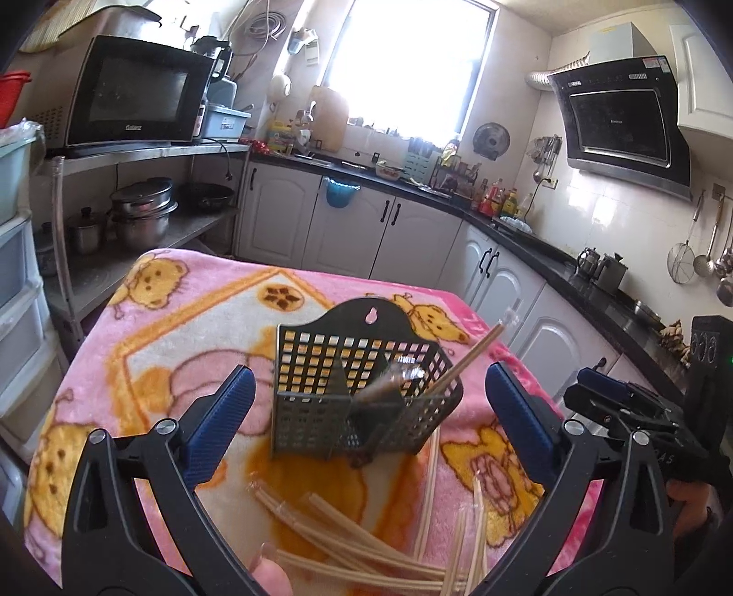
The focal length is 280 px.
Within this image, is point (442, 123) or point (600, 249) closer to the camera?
point (600, 249)

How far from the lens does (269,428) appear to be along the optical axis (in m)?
0.274

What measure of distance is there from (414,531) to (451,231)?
1.543m

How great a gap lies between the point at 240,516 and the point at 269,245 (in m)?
1.552

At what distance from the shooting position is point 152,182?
2.562 ft

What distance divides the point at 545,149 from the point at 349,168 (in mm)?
1428

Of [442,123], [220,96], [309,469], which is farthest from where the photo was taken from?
[442,123]

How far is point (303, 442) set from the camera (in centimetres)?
24.2

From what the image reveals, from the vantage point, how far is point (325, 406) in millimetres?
218

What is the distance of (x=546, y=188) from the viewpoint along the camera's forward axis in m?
1.537

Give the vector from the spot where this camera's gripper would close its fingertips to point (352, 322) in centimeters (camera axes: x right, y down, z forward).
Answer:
(-1.2, -0.5, 14.0)

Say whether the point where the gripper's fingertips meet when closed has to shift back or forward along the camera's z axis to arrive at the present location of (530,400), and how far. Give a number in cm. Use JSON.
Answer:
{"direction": "back", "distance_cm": 5.1}

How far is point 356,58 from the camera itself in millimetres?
1602

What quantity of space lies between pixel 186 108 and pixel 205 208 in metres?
0.720

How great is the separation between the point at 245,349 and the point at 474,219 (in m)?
1.316

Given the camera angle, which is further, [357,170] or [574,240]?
[357,170]

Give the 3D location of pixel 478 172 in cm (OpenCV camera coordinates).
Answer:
(83.5, -89.4, 185.3)

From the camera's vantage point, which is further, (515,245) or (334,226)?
(334,226)

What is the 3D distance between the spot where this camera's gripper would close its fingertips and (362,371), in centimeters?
17.7

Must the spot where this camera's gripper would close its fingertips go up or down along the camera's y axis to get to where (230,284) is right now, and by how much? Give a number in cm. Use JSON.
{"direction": "up", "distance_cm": 5.1}

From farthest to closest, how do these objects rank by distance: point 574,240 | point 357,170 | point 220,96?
1. point 357,170
2. point 574,240
3. point 220,96

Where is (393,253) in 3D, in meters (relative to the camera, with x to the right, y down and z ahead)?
(0.159, -0.225, 1.619)

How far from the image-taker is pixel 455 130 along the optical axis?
6.089 ft

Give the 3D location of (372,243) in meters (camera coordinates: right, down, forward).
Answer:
(0.036, -0.278, 1.585)

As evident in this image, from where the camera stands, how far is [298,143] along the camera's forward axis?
1.588 meters

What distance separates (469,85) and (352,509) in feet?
8.215

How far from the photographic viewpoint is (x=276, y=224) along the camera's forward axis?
4.981ft
